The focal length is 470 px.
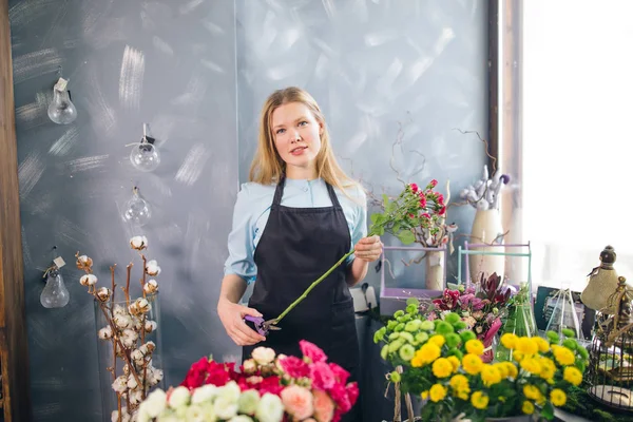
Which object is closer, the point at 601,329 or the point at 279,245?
the point at 601,329

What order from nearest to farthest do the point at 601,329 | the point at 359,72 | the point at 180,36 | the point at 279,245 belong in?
1. the point at 601,329
2. the point at 279,245
3. the point at 180,36
4. the point at 359,72

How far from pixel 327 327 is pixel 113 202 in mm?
1089

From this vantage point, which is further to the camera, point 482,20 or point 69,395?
point 482,20

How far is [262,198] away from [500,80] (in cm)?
158

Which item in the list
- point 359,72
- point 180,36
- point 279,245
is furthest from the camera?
point 359,72

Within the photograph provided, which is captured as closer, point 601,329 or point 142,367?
point 601,329

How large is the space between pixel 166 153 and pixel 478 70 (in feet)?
5.71

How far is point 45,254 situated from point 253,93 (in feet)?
3.83

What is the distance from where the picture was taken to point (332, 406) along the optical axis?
77cm

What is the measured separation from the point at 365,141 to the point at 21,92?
1.58 m

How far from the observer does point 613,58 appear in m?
1.94

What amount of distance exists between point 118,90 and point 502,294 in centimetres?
172

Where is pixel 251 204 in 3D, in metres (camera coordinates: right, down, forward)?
(-0.25, -0.03, 1.80)

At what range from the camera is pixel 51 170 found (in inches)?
78.7

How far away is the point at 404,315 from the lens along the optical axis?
1.04 meters

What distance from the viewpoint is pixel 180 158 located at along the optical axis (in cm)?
210

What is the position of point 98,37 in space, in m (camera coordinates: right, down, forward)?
(-0.93, -0.74, 2.01)

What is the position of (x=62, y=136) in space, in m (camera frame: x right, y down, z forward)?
(-1.07, -0.31, 2.00)

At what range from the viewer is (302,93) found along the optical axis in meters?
1.79

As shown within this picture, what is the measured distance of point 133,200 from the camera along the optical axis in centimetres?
200

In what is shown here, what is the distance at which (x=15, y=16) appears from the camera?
1.93 meters

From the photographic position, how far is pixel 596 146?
202 cm
